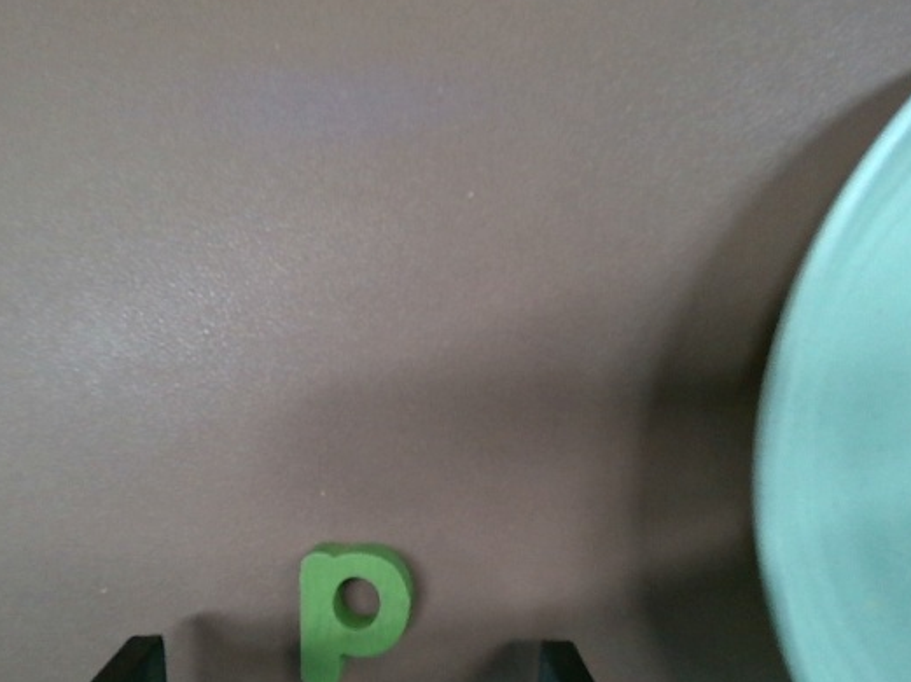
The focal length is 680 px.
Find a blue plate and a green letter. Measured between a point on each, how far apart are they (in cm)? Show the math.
Blue plate: at (859, 406), depth ≈ 13.8 cm
Green letter: at (334, 633), depth ≈ 15.2 cm
Difference across the image ≈ 12.0 cm
Depth difference = 15.2 - 13.8 = 1.4 cm
Total distance = sqrt(difference across the image^2 + depth difference^2) = sqrt(12.0^2 + 1.4^2) = 12.1 cm
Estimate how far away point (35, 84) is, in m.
0.15
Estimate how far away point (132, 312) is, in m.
0.15
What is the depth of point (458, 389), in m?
0.15
